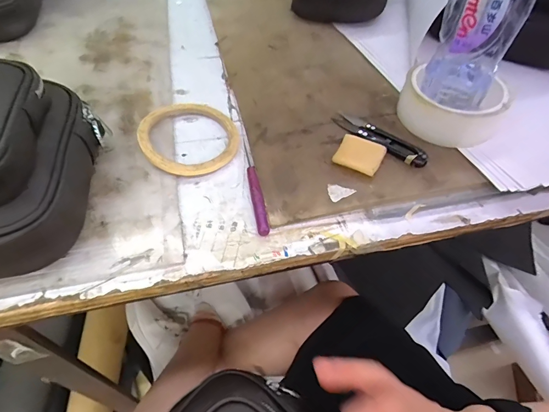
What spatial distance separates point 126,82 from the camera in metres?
0.397

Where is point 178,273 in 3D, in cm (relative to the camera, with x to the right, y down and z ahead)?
(-7.0, 5.0, 26.1)

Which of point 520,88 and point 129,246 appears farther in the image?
point 520,88

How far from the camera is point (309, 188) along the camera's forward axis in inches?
12.12

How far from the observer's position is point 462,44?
27.9 cm

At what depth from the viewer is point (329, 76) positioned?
410 mm

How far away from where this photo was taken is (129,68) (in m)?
0.413

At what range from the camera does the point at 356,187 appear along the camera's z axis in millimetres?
305

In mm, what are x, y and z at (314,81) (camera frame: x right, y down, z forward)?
(45, -140, 400)

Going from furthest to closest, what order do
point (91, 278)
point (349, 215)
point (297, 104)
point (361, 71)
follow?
point (361, 71) > point (297, 104) > point (349, 215) > point (91, 278)

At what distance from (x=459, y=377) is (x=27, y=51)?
1.287 metres

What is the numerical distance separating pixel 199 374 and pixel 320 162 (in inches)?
18.09

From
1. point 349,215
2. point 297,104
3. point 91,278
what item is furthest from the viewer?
point 297,104

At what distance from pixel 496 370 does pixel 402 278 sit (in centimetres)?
51.2

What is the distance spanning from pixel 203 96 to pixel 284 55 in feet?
0.378

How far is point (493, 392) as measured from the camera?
1.009 metres

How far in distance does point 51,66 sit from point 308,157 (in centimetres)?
32.8

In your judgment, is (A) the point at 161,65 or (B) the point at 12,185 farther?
(A) the point at 161,65

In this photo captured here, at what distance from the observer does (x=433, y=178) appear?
1.022 ft

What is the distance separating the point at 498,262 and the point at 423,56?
2.327 ft

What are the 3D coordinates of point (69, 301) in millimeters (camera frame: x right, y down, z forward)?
(-141, 66, 245)

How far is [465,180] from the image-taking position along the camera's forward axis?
0.315 m

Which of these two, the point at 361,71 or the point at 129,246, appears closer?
the point at 129,246
